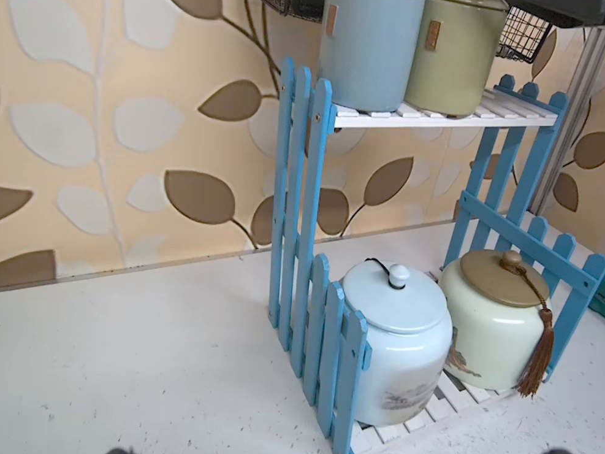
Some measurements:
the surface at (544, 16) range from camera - 301 mm
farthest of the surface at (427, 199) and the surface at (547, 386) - the surface at (427, 199)
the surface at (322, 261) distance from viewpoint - 346 mm
